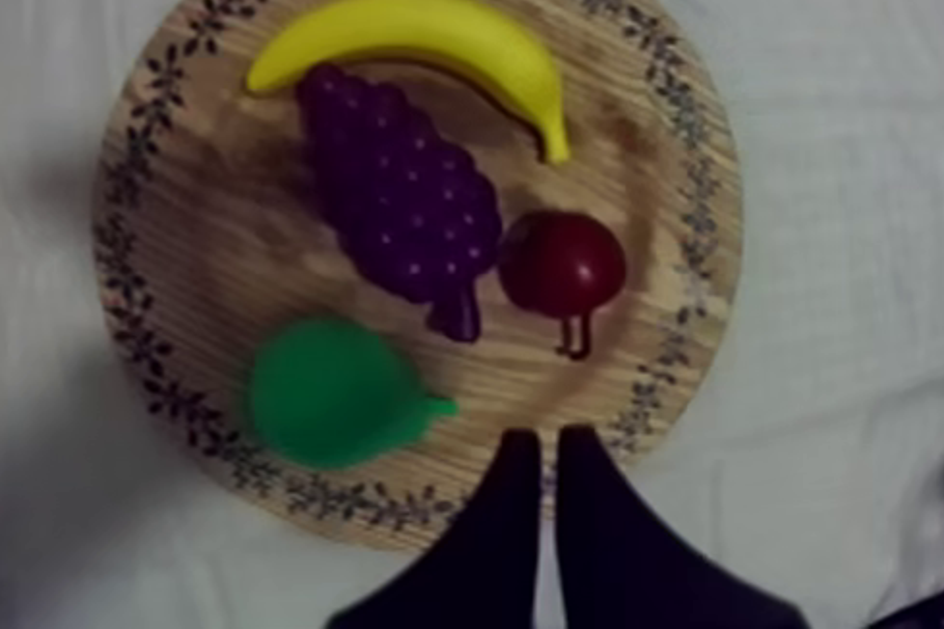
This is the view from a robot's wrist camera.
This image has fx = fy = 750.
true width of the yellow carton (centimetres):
not found
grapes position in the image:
(400, 195)
